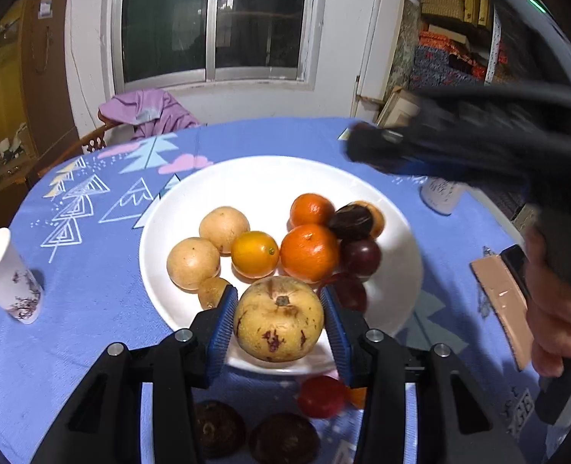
Q: Who's farther from the camera here, the white plate at (266,177) or the red tomato at (320,394)?
a. the white plate
b. the red tomato
A: a
Q: How far into the scene is the blue tablecloth at (91,280), counting from the camera?
a. 66 millimeters
b. 106 millimeters
c. 172 millimeters
A: c
Q: distance point (371,331) and the pale yellow spotted fruit at (277,319)
a. 38 millimeters
b. 58 millimeters
A: a
Q: Need the closer of the pale yellow spotted fruit at (277,319) and point (355,407) to the camera.
a. the pale yellow spotted fruit at (277,319)
b. point (355,407)
A: a
Q: Which one is closer up, point (291,298) or point (352,273)?
a. point (291,298)
b. point (352,273)
A: a
Q: Give the depth of point (262,217) relative to the camera.
a. 47 millimeters
b. 251 millimeters
c. 144 millimeters
d. 82 millimeters
A: b
